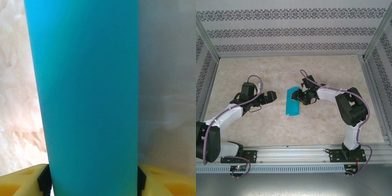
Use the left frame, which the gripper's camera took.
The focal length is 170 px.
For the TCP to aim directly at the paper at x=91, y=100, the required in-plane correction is 0 cm to the left and 4 cm up.
